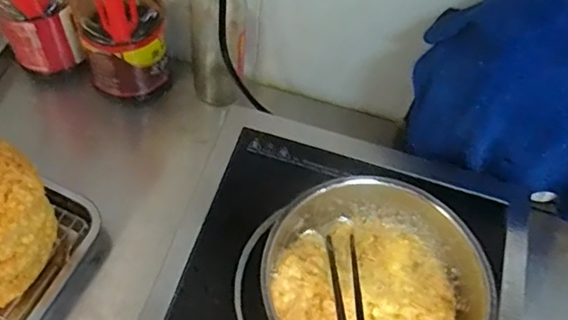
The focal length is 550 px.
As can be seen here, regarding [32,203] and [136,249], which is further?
[136,249]

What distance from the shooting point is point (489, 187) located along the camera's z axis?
626 mm

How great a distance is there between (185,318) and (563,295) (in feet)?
1.660

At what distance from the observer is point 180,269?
0.541 metres

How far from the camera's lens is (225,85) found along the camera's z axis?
78.6cm

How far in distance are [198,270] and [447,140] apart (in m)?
0.309

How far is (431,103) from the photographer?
2.033ft

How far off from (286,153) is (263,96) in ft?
0.664

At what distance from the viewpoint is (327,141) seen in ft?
2.141

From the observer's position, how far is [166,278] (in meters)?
0.536

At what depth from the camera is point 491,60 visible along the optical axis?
1.872 feet

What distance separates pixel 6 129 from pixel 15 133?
0.051 feet

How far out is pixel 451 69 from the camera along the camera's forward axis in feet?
1.948

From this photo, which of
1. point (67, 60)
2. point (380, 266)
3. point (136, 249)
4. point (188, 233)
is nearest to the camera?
point (380, 266)

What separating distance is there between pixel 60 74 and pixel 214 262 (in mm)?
417

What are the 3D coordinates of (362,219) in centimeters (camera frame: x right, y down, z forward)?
(7.1, 5.5, 51.8)

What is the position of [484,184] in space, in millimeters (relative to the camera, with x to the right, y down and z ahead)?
(219, 27, 626)

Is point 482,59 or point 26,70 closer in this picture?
point 482,59

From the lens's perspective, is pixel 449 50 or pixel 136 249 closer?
pixel 449 50

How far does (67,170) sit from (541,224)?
28.32 inches

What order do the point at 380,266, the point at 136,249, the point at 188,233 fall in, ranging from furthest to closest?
the point at 136,249
the point at 188,233
the point at 380,266

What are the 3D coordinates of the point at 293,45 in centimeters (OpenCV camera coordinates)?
(1.2, -16.3, 79.3)

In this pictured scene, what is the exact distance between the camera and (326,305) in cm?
47.2
